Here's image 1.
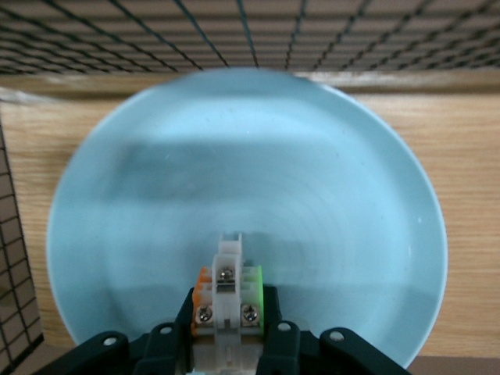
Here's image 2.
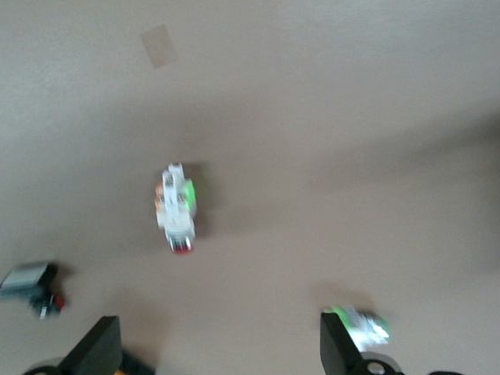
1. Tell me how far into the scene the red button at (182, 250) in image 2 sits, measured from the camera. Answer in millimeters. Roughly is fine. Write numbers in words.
three hundred twenty-four millimetres
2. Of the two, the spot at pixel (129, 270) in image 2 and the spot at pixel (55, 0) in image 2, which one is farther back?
the spot at pixel (129, 270) in image 2
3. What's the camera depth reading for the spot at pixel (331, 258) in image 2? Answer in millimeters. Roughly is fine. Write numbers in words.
three hundred sixty-one millimetres
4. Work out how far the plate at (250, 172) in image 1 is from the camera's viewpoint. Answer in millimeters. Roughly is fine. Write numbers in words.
one hundred fifty-four millimetres
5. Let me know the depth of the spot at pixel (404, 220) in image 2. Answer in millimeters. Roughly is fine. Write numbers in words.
three hundred forty-four millimetres
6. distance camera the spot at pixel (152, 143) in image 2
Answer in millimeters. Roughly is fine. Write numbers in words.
three hundred seventeen millimetres
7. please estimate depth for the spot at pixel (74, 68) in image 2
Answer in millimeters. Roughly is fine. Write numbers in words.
two hundred ninety-two millimetres
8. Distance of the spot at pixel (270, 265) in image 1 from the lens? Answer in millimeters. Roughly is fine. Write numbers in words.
one hundred sixty-three millimetres
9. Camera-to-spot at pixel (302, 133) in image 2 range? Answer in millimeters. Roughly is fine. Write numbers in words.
three hundred twelve millimetres
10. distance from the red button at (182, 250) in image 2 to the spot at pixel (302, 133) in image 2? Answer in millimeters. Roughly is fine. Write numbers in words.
one hundred fifty-eight millimetres
